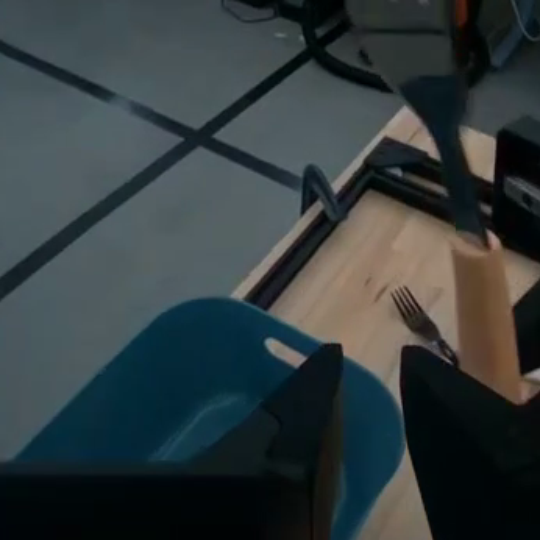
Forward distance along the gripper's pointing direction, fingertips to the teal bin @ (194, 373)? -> About 246 mm
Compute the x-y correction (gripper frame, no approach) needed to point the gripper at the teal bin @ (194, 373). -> 119 mm to the left and 140 mm down
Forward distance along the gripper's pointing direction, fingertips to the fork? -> About 353 mm
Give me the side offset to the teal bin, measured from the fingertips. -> 119 mm to the left
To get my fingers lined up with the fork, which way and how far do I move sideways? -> 71 mm to the right
